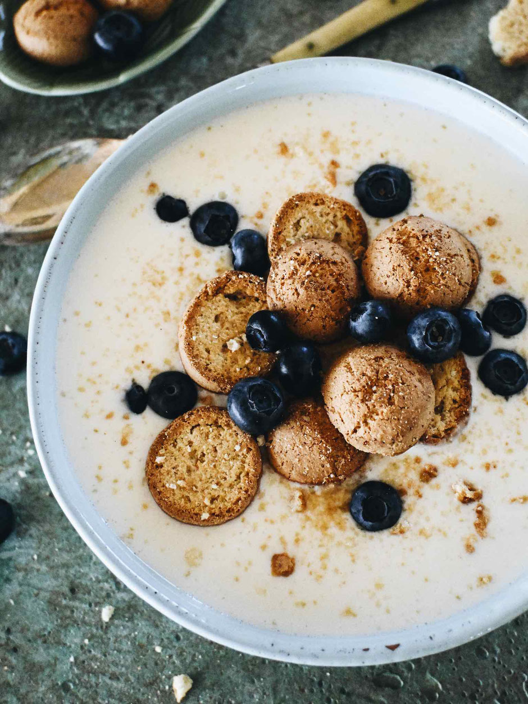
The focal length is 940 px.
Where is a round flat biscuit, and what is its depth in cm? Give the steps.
Pixel: (203, 468)
Endpoints: (194, 525), (213, 406)
Apparent size = sqrt((213 - 194)**2 + (525 - 406)**2) = 121 px
Actual size ~ 3.0 cm
Depth = focal length * actual size / apparent size = 940 * 3.0 / 121 = 23.3 cm
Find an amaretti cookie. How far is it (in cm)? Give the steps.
Pixel: (223, 331)
Endpoints: (212, 391), (234, 271)
Apparent size = sqrt((234 - 212)**2 + (391 - 271)**2) = 122 px
Actual size ~ 3.1 cm
Depth = focal length * actual size / apparent size = 940 * 3.1 / 122 = 23.9 cm
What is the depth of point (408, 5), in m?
0.281
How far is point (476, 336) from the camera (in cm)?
22.7
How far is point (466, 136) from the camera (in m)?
0.246
